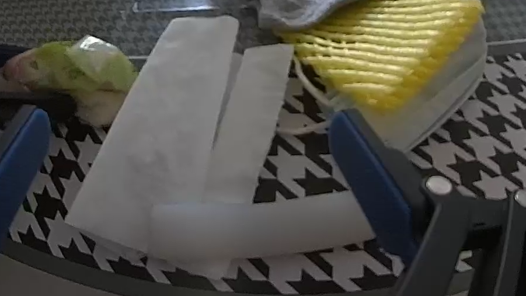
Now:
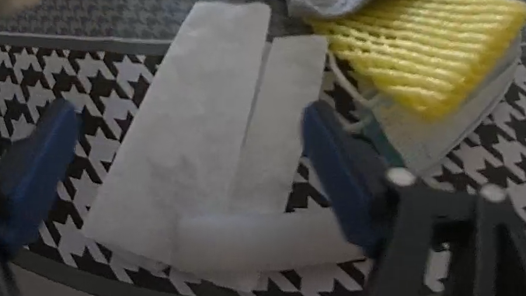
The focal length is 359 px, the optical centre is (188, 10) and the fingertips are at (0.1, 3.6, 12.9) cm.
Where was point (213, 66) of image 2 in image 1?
[186, 73]
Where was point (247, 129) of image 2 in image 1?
[218, 128]
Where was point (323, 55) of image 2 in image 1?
[288, 61]
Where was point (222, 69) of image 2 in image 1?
[194, 76]
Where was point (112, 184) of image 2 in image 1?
[93, 181]
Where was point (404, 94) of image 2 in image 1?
[357, 91]
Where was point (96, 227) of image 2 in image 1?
[79, 220]
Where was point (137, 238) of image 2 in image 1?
[116, 229]
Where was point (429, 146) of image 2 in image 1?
[393, 141]
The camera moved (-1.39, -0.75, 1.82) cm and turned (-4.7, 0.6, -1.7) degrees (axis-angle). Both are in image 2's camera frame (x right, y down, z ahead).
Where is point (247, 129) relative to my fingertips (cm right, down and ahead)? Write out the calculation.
Match in image 1: (218, 128)
Lens distortion: small
Without the rotation = (218, 128) rotated by (4.7, -0.6, 1.7) degrees = (211, 97)
Parallax in x = 211 - 247 = -36 px
Pixels from centre = 211 - 188 = 23 px
Depth = (focal length × move right - pixels from centre × move ahead) / parallax = (359 × (-1.39) - 23 × 1.82) / (-36) = (-499.01 - 41.86) / (-36) = -540.87 / (-36) = 15.0 cm
Right of the camera ≈ 2.6 cm
Down from the camera ≈ 5.2 cm
From the fingertips = (right, down, depth) - fingertips = (2.6, 5.2, 15.0) - (0.1, 3.6, 12.9) = (2.5, 1.6, 2.1) cm
Between the fingers? no
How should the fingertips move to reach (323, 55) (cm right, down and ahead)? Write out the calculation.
Match in image 1: (288, 61)
Lens distortion: too large to triangulate
Depth ≈ 15.8 cm
Right of the camera ≈ 6.3 cm
Down from the camera ≈ 2.1 cm
From the fingertips = (right, down, depth) - fingertips = (6.3, 2.1, 15.8) - (0.1, 3.6, 12.9) = (6.2, -1.5, 2.9) cm
Between the fingers? no
